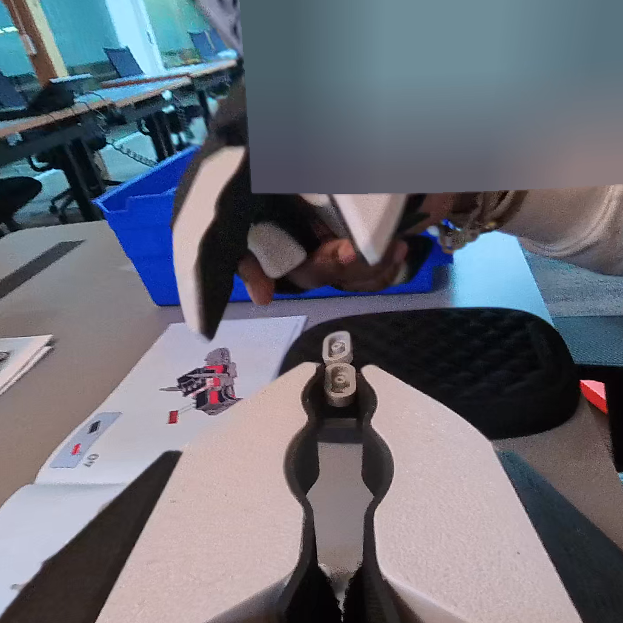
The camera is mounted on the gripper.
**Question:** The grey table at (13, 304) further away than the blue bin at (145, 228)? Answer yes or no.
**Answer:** Yes

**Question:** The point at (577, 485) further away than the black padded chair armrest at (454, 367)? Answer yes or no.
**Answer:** No

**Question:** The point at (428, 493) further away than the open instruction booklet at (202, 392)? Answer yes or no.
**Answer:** No

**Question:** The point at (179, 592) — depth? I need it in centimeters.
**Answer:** 6.3 centimeters

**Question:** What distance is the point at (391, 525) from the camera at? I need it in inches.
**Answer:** 2.8 inches

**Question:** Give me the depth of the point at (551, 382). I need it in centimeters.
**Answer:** 25.8 centimeters

